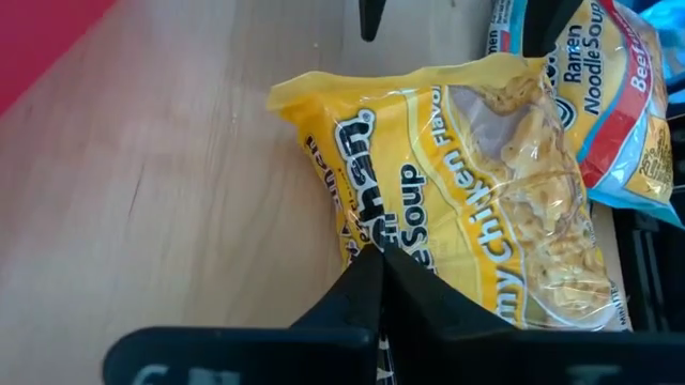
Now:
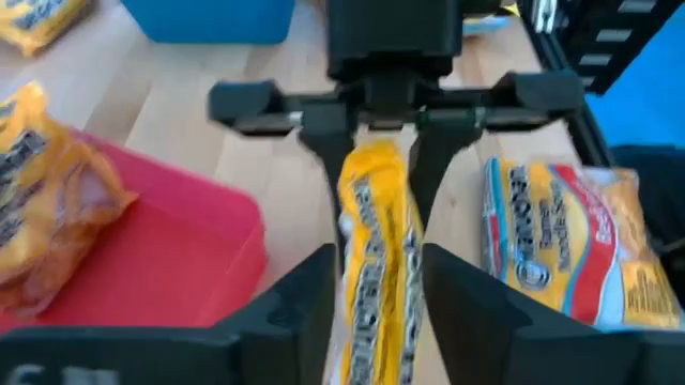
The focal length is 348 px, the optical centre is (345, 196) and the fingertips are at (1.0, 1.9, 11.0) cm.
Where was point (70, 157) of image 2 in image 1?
out of view
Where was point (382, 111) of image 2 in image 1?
out of view
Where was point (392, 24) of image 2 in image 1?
out of view
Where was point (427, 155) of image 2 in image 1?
out of view
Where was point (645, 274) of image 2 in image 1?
[665, 135]
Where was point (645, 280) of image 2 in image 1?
[663, 142]
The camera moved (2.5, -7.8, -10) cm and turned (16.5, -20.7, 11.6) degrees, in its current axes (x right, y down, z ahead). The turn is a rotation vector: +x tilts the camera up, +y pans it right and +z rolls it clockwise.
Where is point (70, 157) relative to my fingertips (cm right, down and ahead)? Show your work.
In image 1: out of view, so can't triangulate
Depth ≈ 22.9 cm
Right of the camera ≈ -18.4 cm
Down from the camera ≈ -2.6 cm
From the fingertips = (right, down, depth) - fingertips = (-18.4, -2.6, 22.9) - (1.0, 1.9, 11.0) = (-19.4, -4.5, 11.9) cm
Between the fingers? no
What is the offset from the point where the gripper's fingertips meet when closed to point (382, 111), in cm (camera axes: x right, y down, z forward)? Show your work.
In image 1: out of view, so can't triangulate
Depth ≈ 17.5 cm
Right of the camera = (x - centre x) × depth / focal length = (382 - 345) × 17.5 / 348 = 1.9 cm
Down from the camera = (y - centre y) × depth / focal length = (111 - 196) × 17.5 / 348 = -4.3 cm
From the fingertips = (right, down, depth) - fingertips = (1.9, -4.3, 17.5) - (1.0, 1.9, 11.0) = (0.9, -6.2, 6.5) cm
Between the fingers? no
